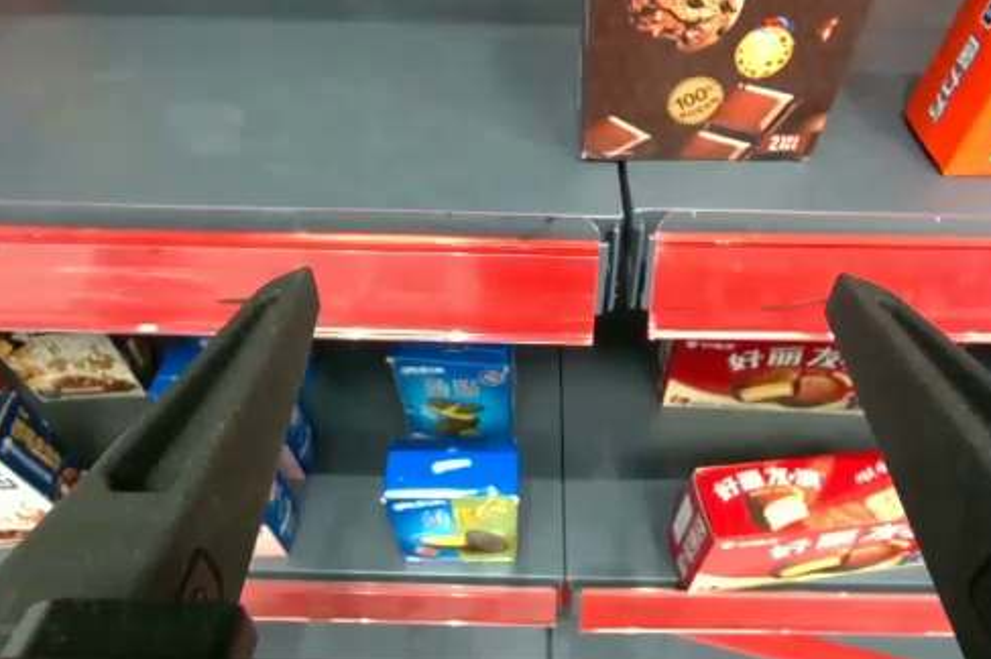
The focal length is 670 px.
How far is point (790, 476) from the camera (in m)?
0.481
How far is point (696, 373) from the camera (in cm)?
61.5
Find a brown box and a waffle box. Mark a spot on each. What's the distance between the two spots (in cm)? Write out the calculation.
Brown box: pixel (721, 21), depth: about 21.0 cm
Waffle box: pixel (788, 519), depth: about 46.3 cm
Gap across the image: about 26.6 cm
Depth gap = 46.3 - 21.0 = 25.3 cm
Straight-line distance = sqrt(gap across the image^2 + depth gap^2) = sqrt(26.6^2 + 25.3^2) = 36.7 cm
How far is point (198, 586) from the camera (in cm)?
7.6
